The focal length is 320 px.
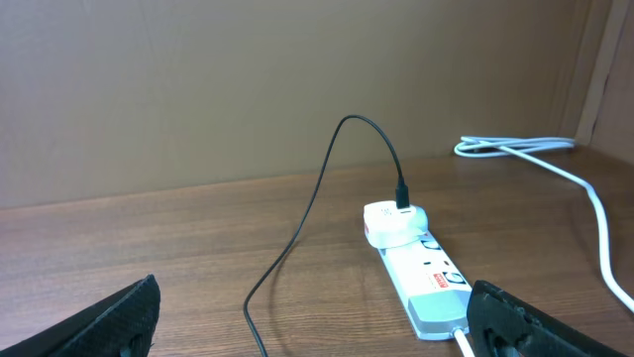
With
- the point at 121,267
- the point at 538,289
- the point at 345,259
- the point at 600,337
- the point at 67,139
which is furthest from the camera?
the point at 67,139

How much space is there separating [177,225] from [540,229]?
50.8 centimetres

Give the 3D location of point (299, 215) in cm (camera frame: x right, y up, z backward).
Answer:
(-2.2, -5.8, -48.9)

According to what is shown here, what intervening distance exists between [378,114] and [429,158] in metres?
0.13

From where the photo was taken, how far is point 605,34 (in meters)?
0.54

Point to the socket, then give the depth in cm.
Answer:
(426, 283), 30.4 cm

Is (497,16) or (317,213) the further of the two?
(497,16)

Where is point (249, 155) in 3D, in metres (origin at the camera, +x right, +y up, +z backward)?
(-0.125, 0.043, -0.620)

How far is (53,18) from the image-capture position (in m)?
0.51

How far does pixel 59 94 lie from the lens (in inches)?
21.87

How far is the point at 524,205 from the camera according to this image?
445mm

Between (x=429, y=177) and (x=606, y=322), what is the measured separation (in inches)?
12.29

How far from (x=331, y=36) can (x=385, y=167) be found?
0.25m

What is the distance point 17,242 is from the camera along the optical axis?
1.695 feet

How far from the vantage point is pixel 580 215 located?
411 millimetres

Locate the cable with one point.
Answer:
(312, 201)

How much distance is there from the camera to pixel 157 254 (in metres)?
0.44

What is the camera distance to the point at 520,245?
1.225 ft

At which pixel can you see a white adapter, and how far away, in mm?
[395, 223], 350 mm

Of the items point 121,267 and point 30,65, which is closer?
point 121,267
